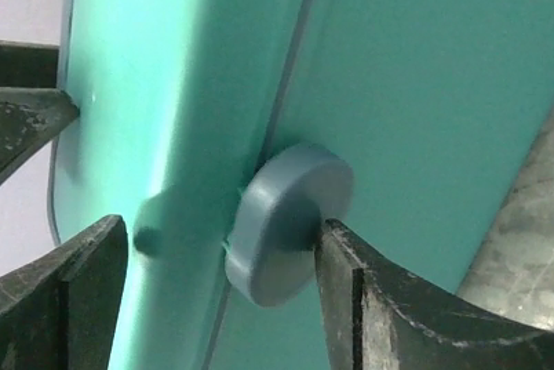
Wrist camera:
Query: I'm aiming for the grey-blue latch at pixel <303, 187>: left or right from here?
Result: Right
